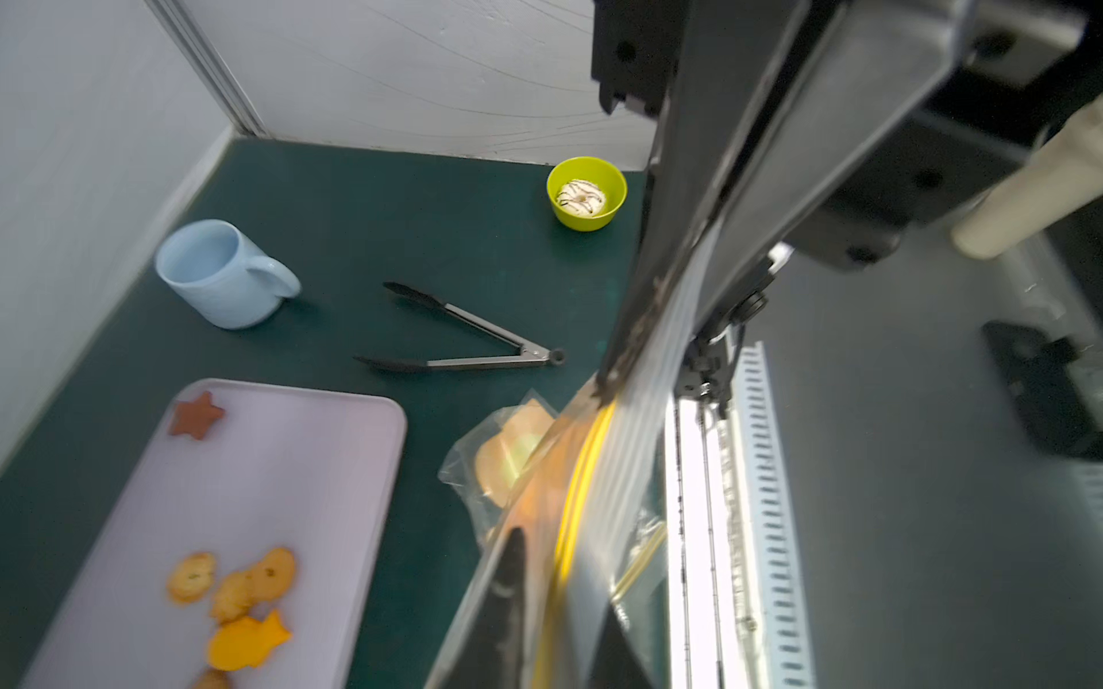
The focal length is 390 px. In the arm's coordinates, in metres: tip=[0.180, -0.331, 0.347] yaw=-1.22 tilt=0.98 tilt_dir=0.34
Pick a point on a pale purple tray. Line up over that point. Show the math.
Pale purple tray: at (289, 472)
Going straight down, the gripper lands at: (546, 551)
Gap right in the picture ≈ -0.271 m
Gap up in the picture ≈ 0.076 m
Picture right, in the arm's axes = (cos(yaw), sin(yaw)) = (cos(-1.22), sin(-1.22)) = (0.344, -0.939)
Picture up, in the arm's axes = (-sin(yaw), cos(yaw)) = (0.939, 0.344)
Move = gap right × picture right + gap up × picture up = -0.271 × (0.344, -0.939) + 0.076 × (0.939, 0.344) = (-0.022, 0.281) m
Target = tip + move = (0.180, -0.331) + (-0.022, 0.281) = (0.158, -0.050) m
Length of the move = √((-0.022)² + 0.281²) = 0.282 m
Lined up before the move (within 0.02 m)? 0.282 ≥ 0.02, so no
